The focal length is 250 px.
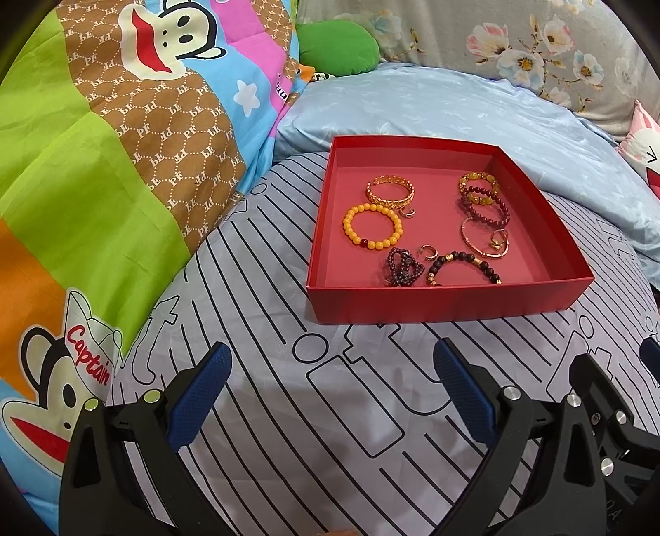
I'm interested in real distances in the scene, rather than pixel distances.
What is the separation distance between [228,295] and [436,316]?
0.175m

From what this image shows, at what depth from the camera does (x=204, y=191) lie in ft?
0.865

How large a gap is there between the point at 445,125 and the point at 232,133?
13.34 inches

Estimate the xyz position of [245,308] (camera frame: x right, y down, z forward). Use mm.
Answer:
(-72, 34, 205)

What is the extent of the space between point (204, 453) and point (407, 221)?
27.8 centimetres

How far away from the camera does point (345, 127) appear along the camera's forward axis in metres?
0.353

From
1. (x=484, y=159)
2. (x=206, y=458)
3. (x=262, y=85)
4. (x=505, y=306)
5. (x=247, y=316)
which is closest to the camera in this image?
(x=206, y=458)

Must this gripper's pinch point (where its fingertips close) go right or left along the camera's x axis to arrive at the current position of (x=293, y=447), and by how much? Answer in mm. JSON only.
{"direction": "left", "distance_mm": 23}

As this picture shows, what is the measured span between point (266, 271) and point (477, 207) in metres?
0.248

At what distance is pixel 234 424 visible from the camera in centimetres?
14.5

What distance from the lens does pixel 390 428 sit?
137mm

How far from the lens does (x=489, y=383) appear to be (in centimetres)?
6.7

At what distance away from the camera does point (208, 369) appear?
83 millimetres

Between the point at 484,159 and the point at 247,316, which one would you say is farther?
the point at 484,159

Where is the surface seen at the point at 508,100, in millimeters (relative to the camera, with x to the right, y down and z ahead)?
(585, -549, 535)

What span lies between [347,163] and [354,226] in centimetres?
12.4

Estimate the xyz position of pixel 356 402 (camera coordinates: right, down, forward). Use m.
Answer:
(0.017, 0.088, 0.151)

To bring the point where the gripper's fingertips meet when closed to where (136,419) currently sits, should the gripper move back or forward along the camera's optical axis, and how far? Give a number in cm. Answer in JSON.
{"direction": "back", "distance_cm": 8.4}

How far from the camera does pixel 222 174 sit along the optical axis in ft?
0.943

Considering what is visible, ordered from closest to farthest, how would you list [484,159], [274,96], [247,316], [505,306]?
1. [505,306]
2. [247,316]
3. [484,159]
4. [274,96]

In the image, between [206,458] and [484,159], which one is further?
[484,159]

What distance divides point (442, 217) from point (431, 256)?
0.212 ft

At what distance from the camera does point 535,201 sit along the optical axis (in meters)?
0.208

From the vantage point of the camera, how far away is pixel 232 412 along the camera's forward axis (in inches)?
5.93

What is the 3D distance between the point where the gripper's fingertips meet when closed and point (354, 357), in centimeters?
5.3

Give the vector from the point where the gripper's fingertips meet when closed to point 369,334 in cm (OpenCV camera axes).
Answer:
(2.9, 1.4, 5.1)

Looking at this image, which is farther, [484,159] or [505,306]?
[484,159]
